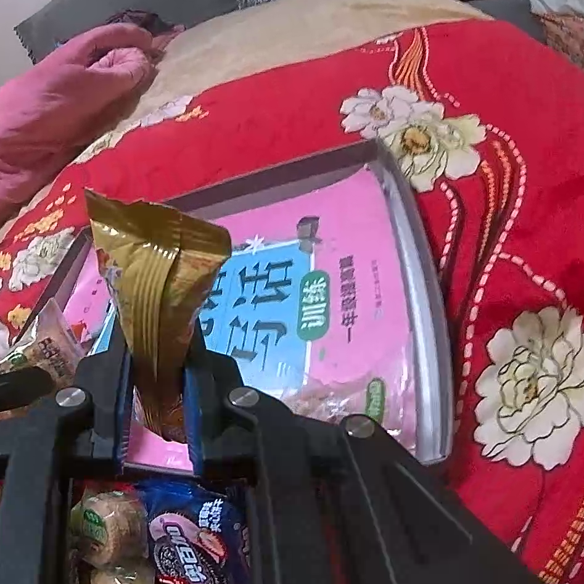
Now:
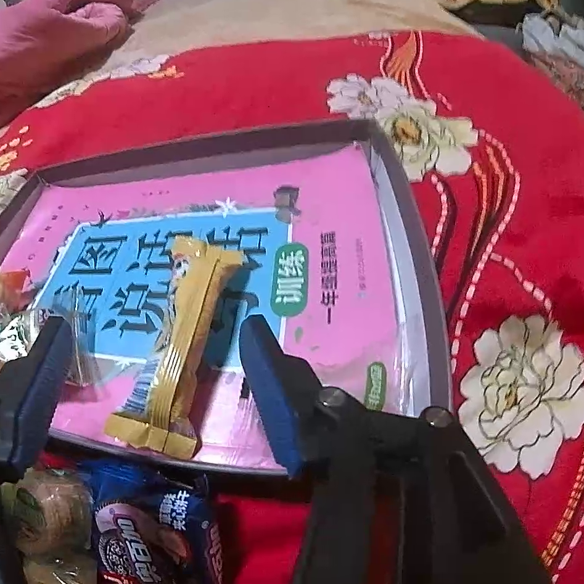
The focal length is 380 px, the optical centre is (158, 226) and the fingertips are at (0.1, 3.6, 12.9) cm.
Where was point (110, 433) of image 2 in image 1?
[162, 457]
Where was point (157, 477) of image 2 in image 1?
[199, 490]
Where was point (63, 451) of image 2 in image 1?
[128, 474]
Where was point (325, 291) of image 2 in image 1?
[345, 312]
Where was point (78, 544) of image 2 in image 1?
[136, 553]
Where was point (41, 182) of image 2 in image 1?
[88, 239]
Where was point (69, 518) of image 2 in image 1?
[127, 530]
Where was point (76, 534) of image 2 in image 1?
[133, 544]
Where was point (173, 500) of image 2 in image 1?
[210, 507]
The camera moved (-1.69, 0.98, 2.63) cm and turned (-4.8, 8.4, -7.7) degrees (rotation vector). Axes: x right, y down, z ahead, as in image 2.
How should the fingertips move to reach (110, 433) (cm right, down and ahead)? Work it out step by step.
Match in image 1: (162, 457)
Lens distortion: too large to triangulate
Depth by eye ≈ 14.7 cm
Right of the camera ≈ -2.1 cm
Down from the camera ≈ 9.1 cm
Offset = (right, down, depth) - fingertips = (-2.1, 9.1, 14.7) - (0.1, 3.6, 12.9) = (-2.2, 5.5, 1.8) cm
Would closing now pinch that exact spot? no
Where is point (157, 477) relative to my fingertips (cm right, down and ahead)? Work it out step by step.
Match in image 1: (199, 490)
Lens distortion: large, but it has little effect on this depth
Without the rotation = (199, 490) rotated by (4.8, -8.4, 7.7) degrees = (111, 445)
Parallax in x = 111 - 157 = -46 px
Pixels from centre = 111 - 158 = -47 px
Depth = (focal length · move right - pixels from centre · move ahead) / parallax = (380 · (-1.69) - (-47) · 2.63) / (-46) = (-642.2 - (-123.61)) / (-46) = -518.59 / (-46) = 11.3 cm
Right of the camera ≈ 0.0 cm
Down from the camera ≈ 8.9 cm
Offset = (right, down, depth) - fingertips = (0.0, 8.9, 11.3) - (0.1, 3.6, 12.9) = (-0.1, 5.3, -1.6) cm
Would closing now pinch that exact spot? no
